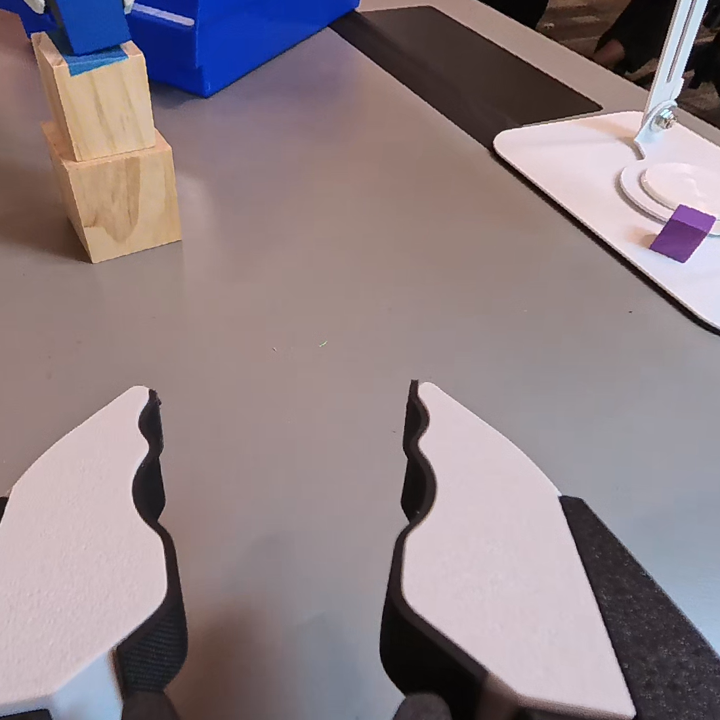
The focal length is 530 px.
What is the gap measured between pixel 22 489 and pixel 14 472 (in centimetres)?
12.4

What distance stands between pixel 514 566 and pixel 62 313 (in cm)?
23.8

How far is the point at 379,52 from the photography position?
1.702ft

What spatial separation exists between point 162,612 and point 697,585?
0.669ft

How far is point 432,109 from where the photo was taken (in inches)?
17.62

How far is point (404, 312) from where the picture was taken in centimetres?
27.8

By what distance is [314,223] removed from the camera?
322 millimetres

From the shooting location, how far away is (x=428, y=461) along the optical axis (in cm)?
9.9

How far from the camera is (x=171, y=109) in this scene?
1.305 ft

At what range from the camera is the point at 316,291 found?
0.919 ft

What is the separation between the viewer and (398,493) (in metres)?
0.204

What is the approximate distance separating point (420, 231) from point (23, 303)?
0.724 feet

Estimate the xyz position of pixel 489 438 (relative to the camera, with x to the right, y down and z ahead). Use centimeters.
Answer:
(2.5, 1.7, 10.9)

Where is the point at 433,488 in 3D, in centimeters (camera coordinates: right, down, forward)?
(1.2, 2.3, 9.3)
